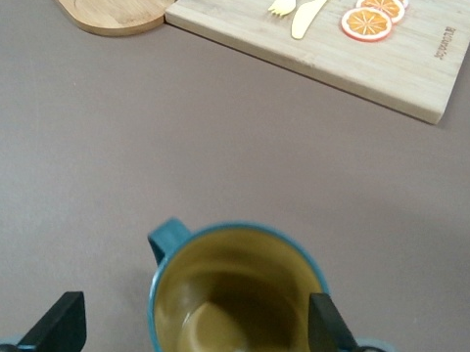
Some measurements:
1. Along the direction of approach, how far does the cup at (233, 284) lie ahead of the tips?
Around 61 millimetres
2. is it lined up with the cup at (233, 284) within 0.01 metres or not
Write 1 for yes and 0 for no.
0
